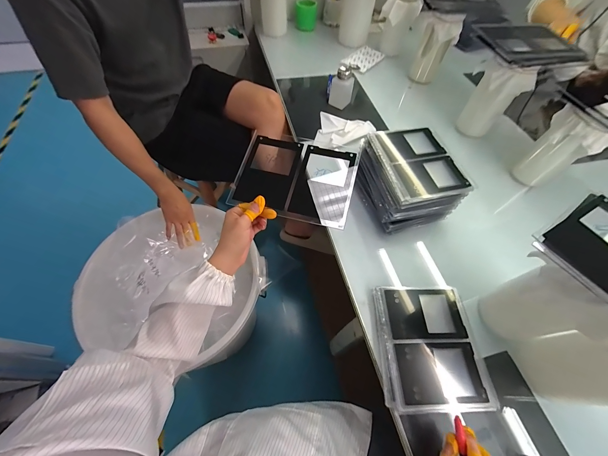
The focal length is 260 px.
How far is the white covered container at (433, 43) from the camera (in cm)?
84.5
